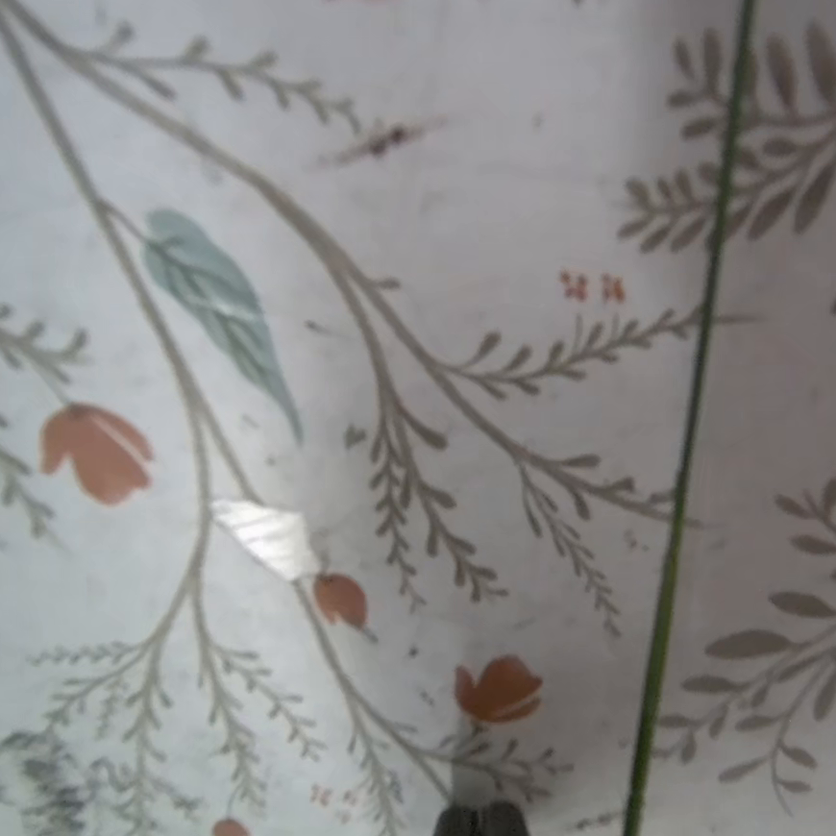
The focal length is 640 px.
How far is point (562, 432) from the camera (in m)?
0.077
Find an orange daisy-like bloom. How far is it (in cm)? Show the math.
Pixel: (498, 699)
Edges: (457, 701), (540, 680)
Size in the image = √((540 − 457)² + (701 − 680)²) = 86 px
True size ≈ 1.2 cm
Distance from the camera = focal length × true size / size in the image = 640 × 1.2 / 86 = 8.9 cm
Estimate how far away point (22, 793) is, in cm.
10.1
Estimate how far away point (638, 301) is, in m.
0.071
